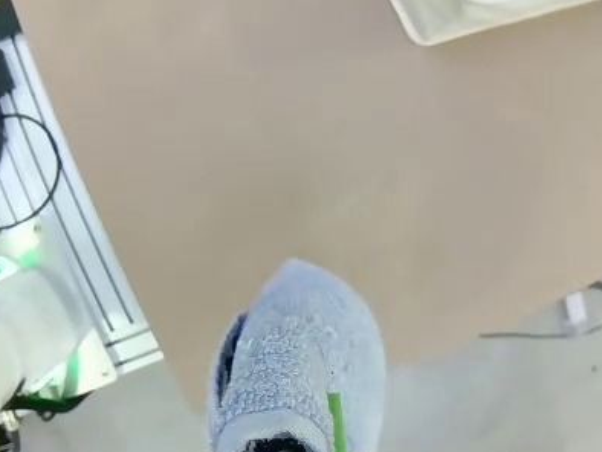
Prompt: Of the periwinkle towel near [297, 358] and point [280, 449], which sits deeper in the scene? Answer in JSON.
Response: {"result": "periwinkle towel near [297, 358]"}

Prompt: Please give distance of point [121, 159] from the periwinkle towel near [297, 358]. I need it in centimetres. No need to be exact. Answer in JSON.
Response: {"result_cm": 44}

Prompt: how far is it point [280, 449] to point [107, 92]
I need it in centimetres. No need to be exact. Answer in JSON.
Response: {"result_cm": 48}

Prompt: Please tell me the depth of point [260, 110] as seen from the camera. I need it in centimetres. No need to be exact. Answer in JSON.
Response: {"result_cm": 52}

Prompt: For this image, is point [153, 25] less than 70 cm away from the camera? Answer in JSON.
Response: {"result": true}

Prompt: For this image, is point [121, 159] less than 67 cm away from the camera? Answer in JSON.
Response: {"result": true}

